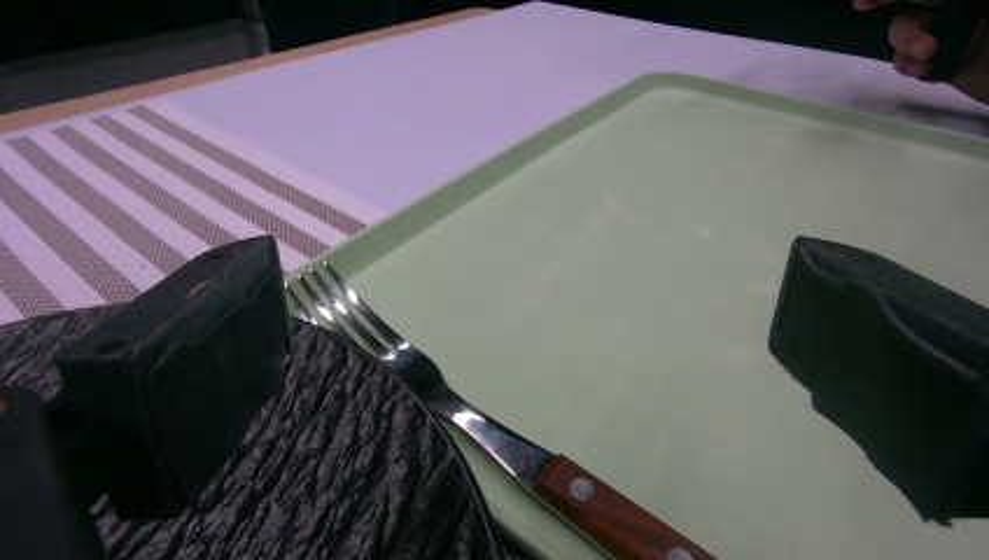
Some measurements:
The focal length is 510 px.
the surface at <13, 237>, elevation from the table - 0.0 inches.
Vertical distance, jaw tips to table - 2.7 inches.
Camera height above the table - 5.1 inches.
